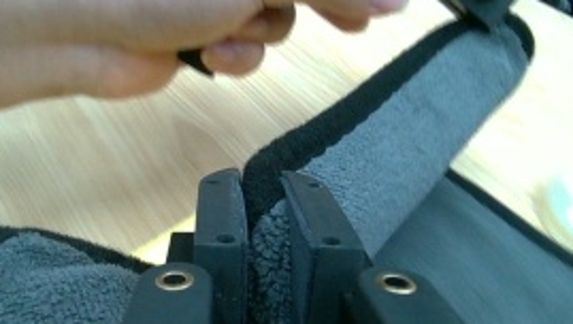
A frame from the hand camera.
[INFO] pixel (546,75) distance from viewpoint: 16.6 inches
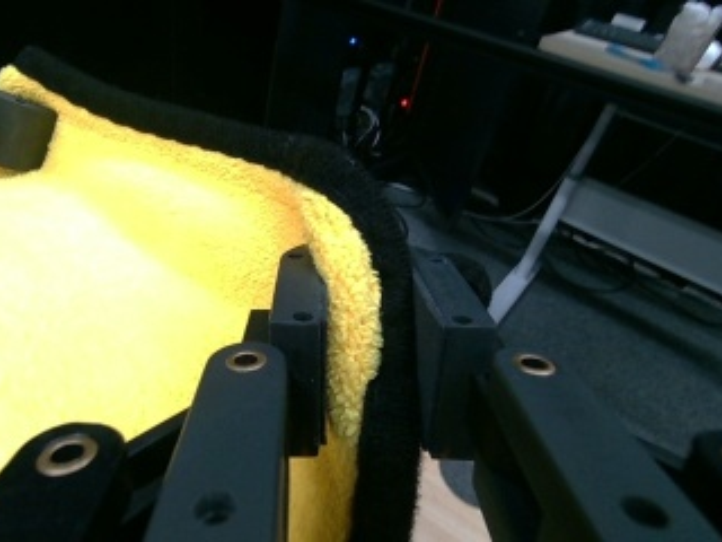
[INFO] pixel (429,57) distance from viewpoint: 70.0 inches
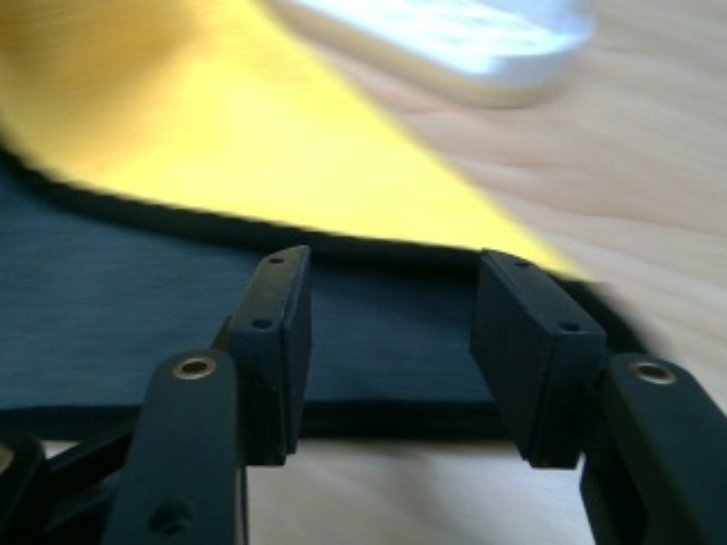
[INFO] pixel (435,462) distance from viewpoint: 5.1 inches
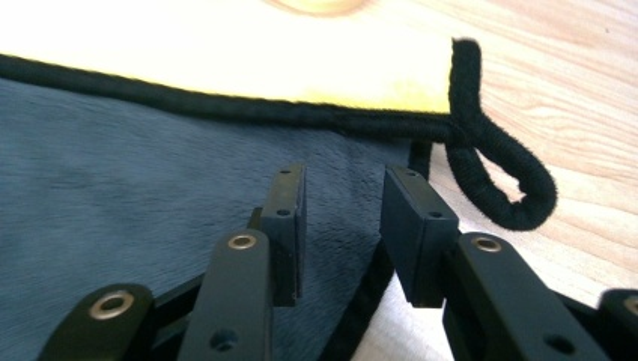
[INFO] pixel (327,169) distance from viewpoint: 5.2 inches
